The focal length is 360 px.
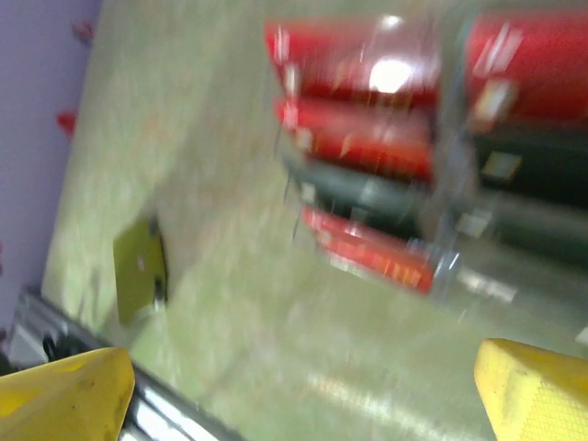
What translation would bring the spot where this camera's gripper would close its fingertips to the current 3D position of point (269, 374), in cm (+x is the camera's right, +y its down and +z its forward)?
(-2.3, 8.5, 19.0)

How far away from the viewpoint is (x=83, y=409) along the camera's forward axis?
0.247ft

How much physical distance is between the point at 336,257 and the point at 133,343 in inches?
11.21

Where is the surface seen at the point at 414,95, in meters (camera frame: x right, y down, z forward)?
(0.048, -0.052, 0.146)

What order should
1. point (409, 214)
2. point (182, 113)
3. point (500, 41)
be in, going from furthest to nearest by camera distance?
point (182, 113) > point (409, 214) > point (500, 41)

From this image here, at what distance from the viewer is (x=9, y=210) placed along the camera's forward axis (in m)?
0.621

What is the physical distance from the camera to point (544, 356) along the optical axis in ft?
0.261

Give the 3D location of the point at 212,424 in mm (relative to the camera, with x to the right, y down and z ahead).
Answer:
(-74, 178, 312)

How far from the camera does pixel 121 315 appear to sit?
39.9cm

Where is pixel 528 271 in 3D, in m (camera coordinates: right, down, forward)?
(0.123, 0.027, 0.188)

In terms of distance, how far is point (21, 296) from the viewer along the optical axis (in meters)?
0.640

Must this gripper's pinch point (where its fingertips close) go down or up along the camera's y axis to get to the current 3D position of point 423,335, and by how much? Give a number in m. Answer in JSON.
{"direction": "down", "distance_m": 0.033}

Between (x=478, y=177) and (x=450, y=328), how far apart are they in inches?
3.88

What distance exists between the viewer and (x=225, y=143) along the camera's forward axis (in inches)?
14.01

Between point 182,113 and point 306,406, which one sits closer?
point 306,406

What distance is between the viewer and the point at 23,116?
0.624 meters

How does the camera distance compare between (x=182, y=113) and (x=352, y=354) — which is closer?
(x=352, y=354)

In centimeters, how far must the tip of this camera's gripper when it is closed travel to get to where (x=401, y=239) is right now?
11.2

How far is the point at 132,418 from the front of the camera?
0.384 m

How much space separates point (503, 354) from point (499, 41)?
95mm

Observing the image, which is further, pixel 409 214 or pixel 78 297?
pixel 78 297

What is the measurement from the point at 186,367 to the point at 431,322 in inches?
9.50

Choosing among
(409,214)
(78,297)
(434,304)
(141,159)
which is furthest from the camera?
(78,297)

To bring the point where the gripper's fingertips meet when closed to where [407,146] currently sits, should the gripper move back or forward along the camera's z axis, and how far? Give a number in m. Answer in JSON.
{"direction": "forward", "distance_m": 0.063}

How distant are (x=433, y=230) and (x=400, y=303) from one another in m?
0.069

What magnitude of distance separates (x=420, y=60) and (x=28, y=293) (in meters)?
0.743

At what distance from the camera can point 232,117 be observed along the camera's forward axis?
35.5cm
